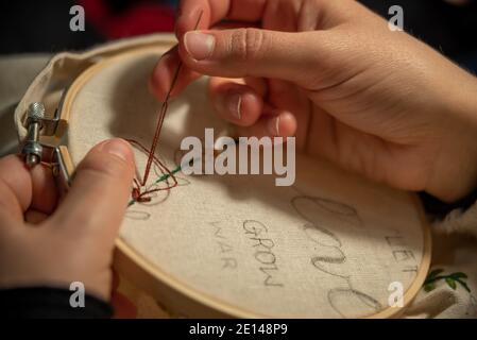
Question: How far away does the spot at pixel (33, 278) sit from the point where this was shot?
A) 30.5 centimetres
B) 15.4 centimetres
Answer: A

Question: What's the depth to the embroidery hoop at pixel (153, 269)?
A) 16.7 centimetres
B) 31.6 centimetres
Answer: B

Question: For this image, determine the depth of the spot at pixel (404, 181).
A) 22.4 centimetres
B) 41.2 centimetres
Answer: B

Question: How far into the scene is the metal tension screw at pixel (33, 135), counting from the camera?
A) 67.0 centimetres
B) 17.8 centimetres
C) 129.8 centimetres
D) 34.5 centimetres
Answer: D

